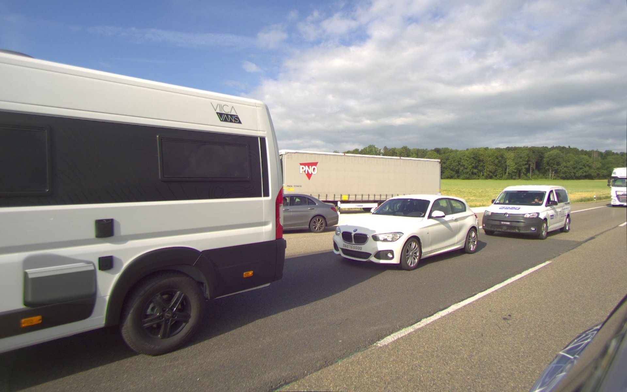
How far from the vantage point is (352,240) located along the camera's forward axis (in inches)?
252

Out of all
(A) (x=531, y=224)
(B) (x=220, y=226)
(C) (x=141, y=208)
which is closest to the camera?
(C) (x=141, y=208)

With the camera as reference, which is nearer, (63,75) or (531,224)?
(63,75)

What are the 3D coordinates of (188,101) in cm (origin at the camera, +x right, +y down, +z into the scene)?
(-119, -87, 320)

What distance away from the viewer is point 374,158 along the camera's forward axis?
2339 centimetres

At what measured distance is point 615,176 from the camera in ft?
109

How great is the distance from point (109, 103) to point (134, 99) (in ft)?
0.67

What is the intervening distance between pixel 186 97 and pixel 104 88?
2.28 feet

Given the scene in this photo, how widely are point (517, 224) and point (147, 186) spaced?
438 inches

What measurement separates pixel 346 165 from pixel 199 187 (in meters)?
19.7

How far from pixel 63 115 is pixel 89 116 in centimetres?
19

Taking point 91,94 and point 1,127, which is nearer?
point 1,127

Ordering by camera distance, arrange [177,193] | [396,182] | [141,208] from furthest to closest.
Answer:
1. [396,182]
2. [177,193]
3. [141,208]

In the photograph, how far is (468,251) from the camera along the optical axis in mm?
7938

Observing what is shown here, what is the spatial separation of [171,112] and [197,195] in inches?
31.3

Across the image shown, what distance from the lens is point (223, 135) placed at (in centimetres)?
340

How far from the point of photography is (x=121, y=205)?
273cm

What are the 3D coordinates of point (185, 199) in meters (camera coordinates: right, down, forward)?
(-1.18, 0.06, 3.10)

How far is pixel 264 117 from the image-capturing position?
3.75 meters

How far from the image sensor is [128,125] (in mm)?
2798

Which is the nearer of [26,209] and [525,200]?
[26,209]

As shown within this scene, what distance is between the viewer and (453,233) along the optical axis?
23.9 ft

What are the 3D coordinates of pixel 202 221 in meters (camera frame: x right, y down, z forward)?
(-1.05, 0.28, 3.19)
